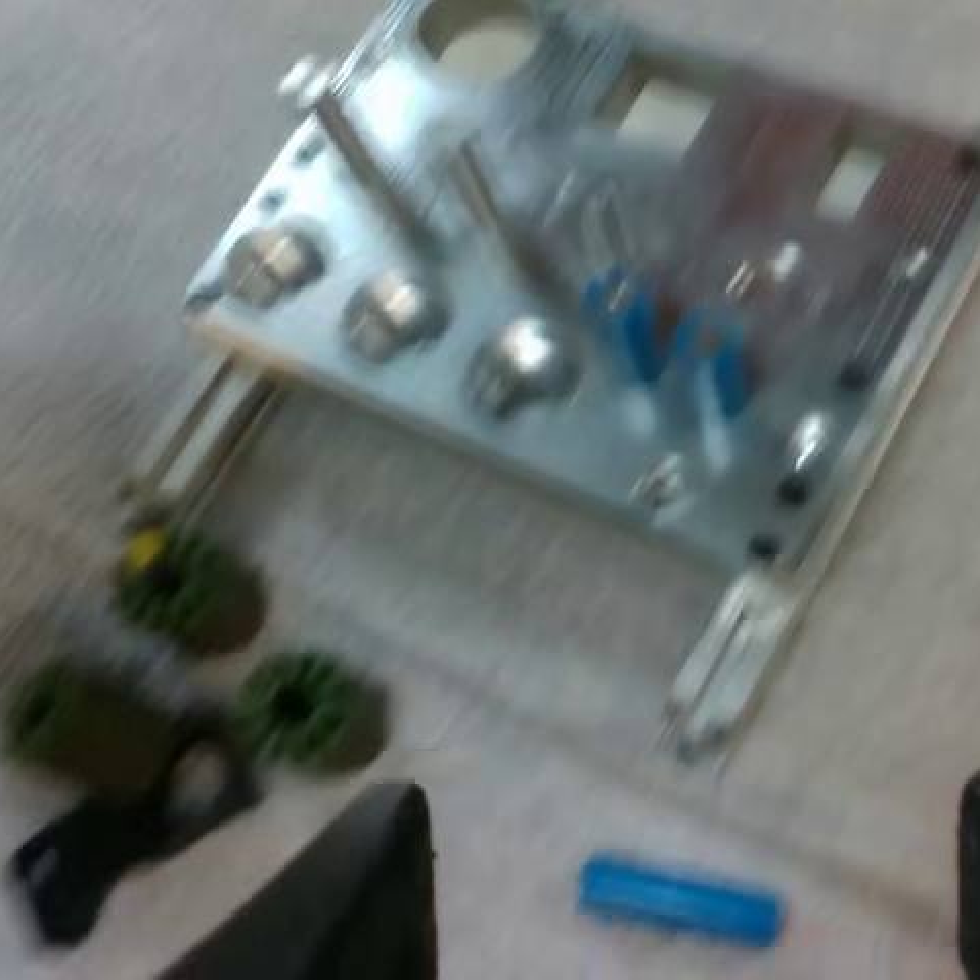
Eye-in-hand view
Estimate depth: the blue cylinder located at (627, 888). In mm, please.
The depth is 405 mm.
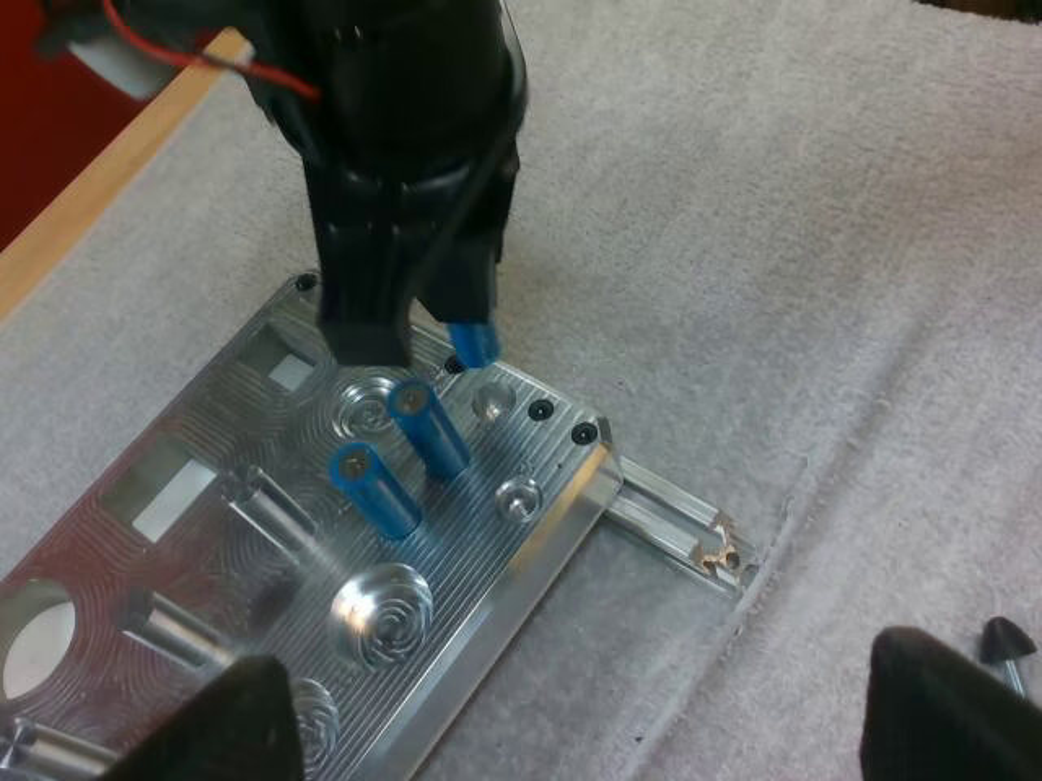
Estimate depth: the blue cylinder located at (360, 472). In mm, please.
The depth is 346 mm.
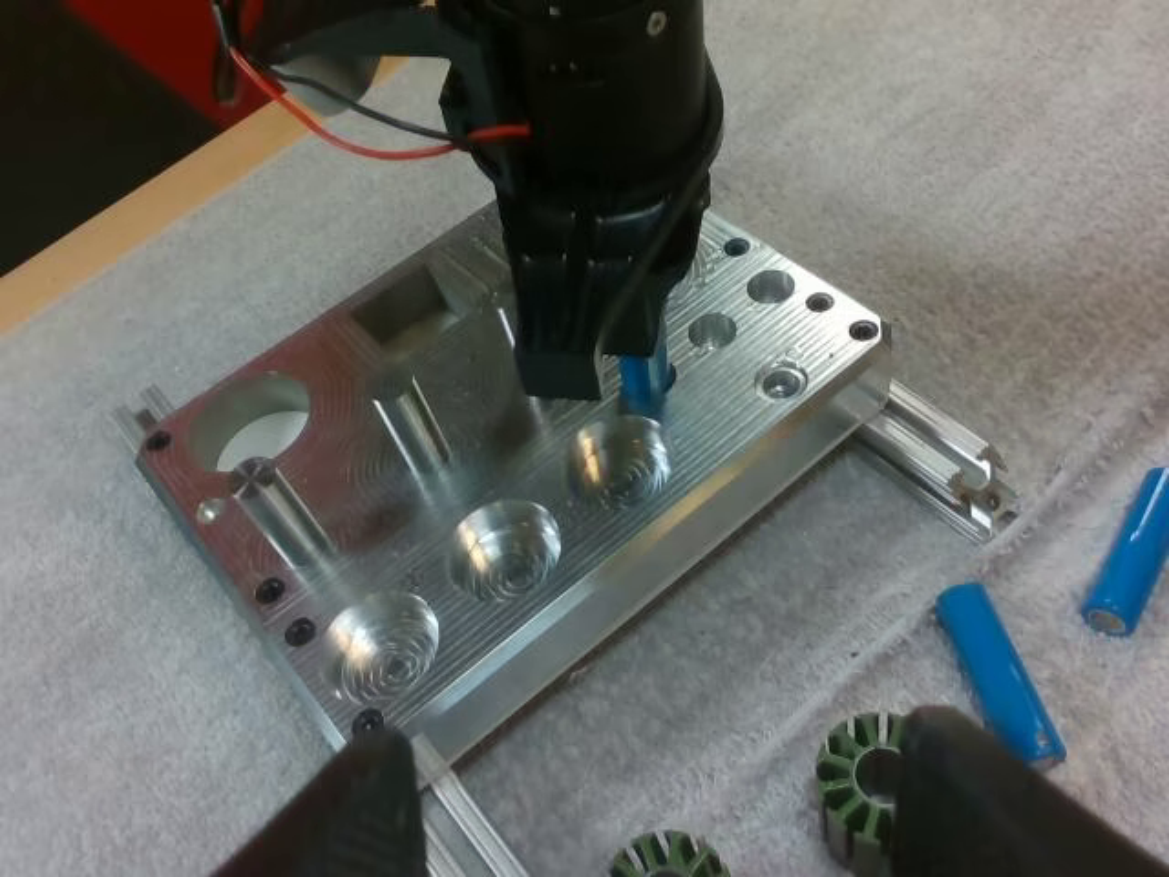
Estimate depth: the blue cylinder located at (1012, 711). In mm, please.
The depth is 361 mm.
